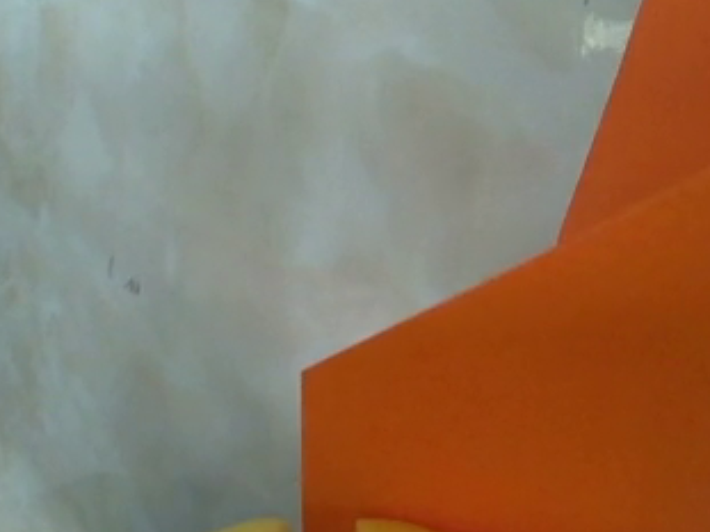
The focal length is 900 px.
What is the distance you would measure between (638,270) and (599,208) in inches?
1.44

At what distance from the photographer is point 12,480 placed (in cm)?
25.1

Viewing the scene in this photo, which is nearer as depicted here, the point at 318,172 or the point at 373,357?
the point at 373,357

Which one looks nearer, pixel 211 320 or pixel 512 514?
pixel 512 514

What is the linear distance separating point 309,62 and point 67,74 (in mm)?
85

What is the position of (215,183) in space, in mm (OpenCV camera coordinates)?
(-26, -16, 169)

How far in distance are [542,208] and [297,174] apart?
0.05 metres

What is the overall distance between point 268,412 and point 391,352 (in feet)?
0.27

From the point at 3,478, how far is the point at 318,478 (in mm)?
191

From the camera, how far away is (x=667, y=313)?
77 mm

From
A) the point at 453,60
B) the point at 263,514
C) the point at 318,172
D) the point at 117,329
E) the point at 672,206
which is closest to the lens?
the point at 672,206

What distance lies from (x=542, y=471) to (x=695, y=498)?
13mm

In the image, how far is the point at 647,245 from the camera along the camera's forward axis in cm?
7.7

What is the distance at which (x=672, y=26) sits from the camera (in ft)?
0.34

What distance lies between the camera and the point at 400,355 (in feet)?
0.29

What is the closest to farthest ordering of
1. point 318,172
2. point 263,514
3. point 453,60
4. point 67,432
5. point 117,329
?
point 453,60 < point 318,172 < point 263,514 < point 117,329 < point 67,432

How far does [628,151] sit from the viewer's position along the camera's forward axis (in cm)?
10.8

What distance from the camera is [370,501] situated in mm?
92

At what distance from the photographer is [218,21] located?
6.42 inches

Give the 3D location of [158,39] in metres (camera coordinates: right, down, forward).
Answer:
(-0.040, -0.046, 0.178)

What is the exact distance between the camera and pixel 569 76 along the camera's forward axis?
0.373ft

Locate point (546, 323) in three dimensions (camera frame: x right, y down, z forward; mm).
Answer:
(17, 5, 80)

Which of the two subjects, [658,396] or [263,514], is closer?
[658,396]
